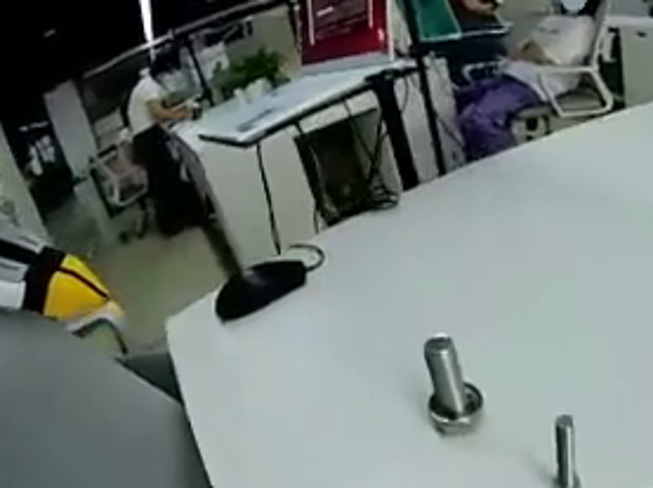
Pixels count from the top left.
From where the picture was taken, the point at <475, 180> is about 26.7 inches away.
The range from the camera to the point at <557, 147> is 28.3 inches.
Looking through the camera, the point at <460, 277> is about 18.2 inches away.
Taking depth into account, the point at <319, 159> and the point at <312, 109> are 78.0 inches apart.
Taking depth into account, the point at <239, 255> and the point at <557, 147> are 68.5 inches apart.
